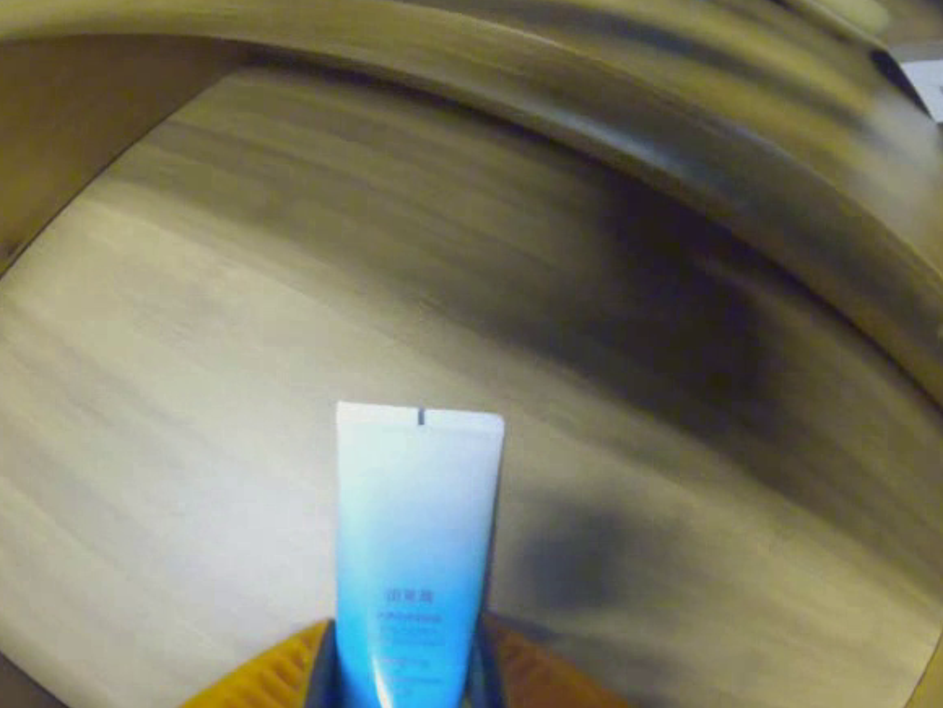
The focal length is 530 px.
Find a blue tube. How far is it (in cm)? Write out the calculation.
Location: (413, 591)
Endpoints: (337, 602), (480, 609)
Span in pixels = √((480 - 337)² + (609 - 602)²) = 143 px
Actual span ≈ 3.4 cm
Distance = focal length · actual span / span in pixels = 530 · 3.4 / 143 = 12.6 cm
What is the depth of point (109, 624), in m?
0.140
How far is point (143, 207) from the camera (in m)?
0.179
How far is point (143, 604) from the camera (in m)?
0.142
